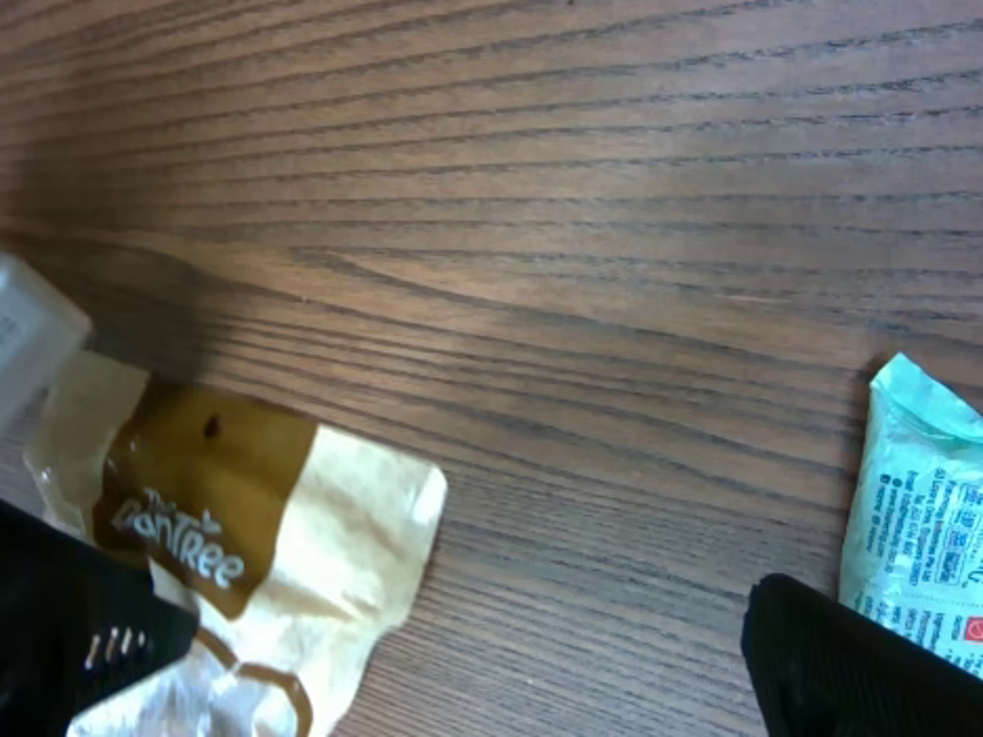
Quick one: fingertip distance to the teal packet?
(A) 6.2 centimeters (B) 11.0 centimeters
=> B
